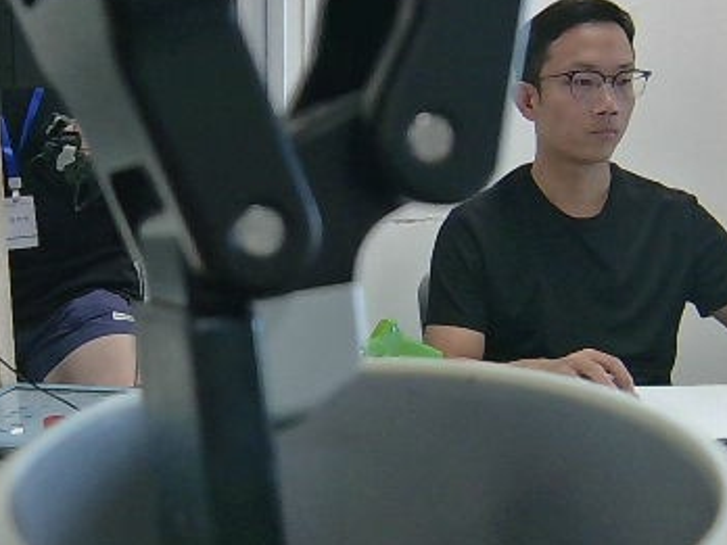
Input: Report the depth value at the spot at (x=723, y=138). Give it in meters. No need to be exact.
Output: ~2.66 meters
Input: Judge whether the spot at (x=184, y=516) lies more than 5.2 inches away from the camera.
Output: no
